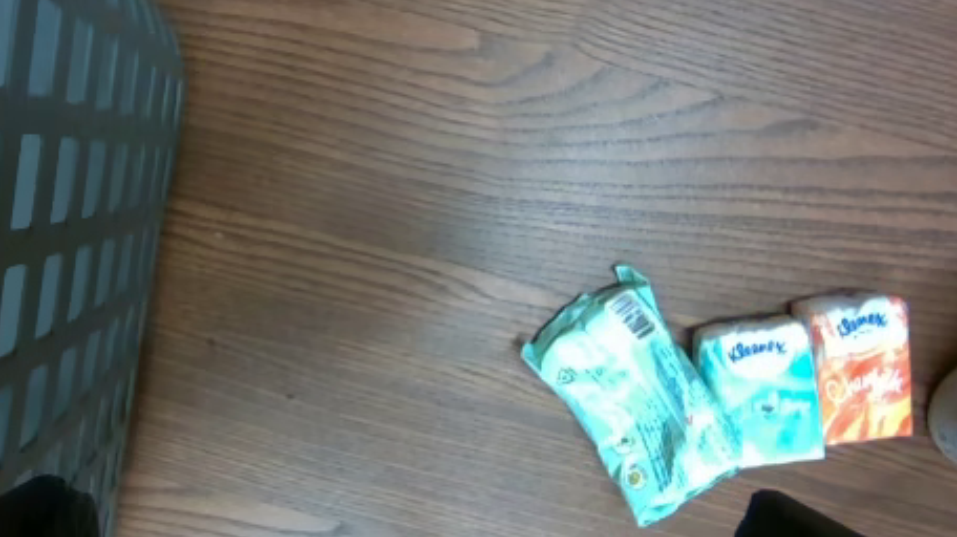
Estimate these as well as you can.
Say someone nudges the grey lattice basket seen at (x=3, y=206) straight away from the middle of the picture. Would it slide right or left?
Left.

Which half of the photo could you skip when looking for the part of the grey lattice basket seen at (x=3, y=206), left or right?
Right.

